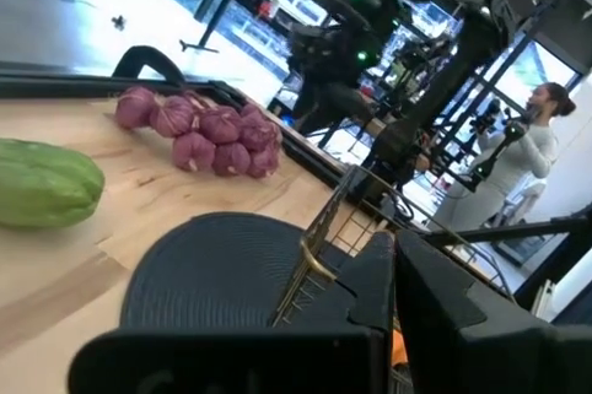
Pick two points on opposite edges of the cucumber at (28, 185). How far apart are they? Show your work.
Real span ≈ 5.8 cm
Opposite edges: (25, 226), (32, 143)
Apparent span = √((32 − 25)² + (226 − 143)²) = 83 px
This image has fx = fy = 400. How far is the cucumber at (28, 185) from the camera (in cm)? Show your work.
Distance = focal length × real span ÷ apparent span = 400 × 5.8 ÷ 83 = 28.0 cm
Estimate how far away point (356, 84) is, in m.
0.535
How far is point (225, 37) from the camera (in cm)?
425.5
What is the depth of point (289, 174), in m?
0.694
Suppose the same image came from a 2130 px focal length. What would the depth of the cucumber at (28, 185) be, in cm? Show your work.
Distance = focal length × real span ÷ apparent span = 2130 × 5.8 ÷ 83 = 148.8 cm
